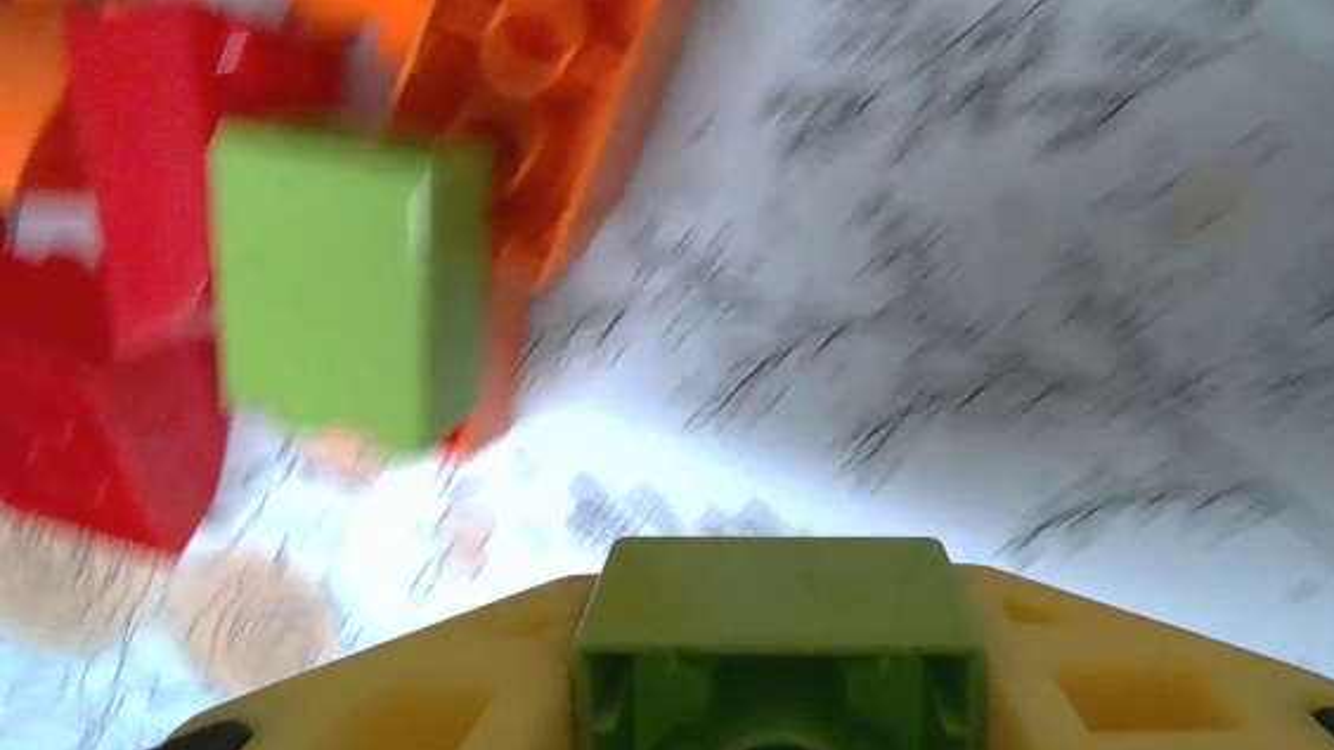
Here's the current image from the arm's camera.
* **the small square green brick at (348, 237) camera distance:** 4.5 inches.
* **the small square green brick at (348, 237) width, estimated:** 1.4 inches.
